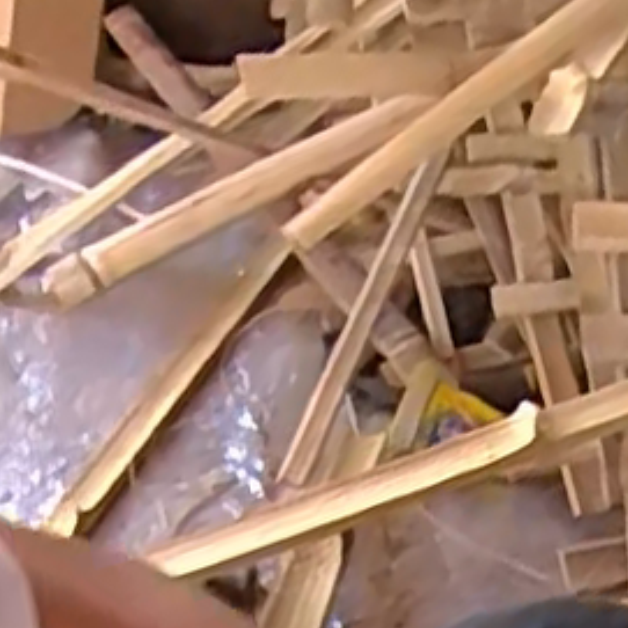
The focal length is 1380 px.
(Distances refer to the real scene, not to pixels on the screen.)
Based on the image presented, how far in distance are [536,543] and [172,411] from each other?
26.5cm

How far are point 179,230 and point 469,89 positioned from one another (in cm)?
20.8

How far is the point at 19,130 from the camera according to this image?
4.230 ft

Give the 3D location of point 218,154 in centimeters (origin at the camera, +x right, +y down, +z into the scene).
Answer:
(-6.9, -11.7, 101.1)

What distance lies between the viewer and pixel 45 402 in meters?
0.991

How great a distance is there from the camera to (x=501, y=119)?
3.180ft

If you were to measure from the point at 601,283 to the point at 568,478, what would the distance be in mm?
123

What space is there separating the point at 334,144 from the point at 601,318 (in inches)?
9.00

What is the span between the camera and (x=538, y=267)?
95.2 centimetres

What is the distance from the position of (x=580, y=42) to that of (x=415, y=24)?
0.188m

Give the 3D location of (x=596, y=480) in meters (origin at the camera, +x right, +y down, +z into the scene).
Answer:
(0.173, 0.102, 0.836)

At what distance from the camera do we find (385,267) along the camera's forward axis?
3.005 feet

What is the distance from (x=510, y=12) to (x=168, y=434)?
14.91 inches

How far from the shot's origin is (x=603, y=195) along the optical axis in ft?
2.980

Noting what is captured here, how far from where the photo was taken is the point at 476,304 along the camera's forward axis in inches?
41.18

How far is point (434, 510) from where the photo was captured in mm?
871

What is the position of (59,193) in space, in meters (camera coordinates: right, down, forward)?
(-0.211, -0.101, 1.170)

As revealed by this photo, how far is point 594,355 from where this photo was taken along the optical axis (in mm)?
807

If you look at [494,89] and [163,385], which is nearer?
[494,89]
